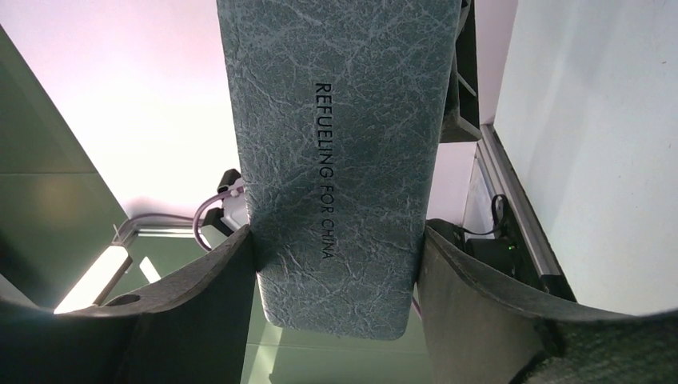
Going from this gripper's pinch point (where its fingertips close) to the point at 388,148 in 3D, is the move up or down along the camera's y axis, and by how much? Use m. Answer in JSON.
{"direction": "up", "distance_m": 0.030}

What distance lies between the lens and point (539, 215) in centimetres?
42.0

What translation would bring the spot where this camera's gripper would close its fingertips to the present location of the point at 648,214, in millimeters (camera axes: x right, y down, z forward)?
(216, -1, 89)

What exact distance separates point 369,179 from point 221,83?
667mm

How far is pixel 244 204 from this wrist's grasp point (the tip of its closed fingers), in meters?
0.281

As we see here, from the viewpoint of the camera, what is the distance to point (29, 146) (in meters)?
1.152

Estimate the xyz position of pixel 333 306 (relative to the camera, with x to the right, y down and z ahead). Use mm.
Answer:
(-4, 45, 136)

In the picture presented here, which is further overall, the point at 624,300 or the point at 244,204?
the point at 244,204

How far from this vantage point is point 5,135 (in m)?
1.134

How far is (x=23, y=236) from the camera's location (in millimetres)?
1456

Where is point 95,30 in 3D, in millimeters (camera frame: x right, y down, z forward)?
(-468, -308, 647)

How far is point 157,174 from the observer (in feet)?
2.845

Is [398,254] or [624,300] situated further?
[624,300]

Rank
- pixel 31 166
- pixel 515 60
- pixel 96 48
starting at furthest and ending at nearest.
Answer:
pixel 31 166 > pixel 96 48 > pixel 515 60

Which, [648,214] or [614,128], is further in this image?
[614,128]

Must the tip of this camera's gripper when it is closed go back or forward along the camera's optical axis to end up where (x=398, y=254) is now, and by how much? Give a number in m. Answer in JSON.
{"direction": "back", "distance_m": 0.027}

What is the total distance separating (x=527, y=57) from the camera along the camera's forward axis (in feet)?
1.509

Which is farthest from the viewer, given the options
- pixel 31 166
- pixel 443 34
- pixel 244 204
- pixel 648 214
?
pixel 31 166

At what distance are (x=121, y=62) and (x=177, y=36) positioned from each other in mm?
144

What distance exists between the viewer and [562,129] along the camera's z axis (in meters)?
0.363

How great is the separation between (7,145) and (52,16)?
0.802 m

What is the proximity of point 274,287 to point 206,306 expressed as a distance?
55mm

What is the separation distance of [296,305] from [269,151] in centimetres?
6.5

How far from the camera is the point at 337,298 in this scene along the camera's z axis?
0.441 feet

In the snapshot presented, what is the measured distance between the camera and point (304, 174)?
11.1 cm

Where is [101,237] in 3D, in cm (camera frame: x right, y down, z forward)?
(-98.2, 18.4, 139.6)
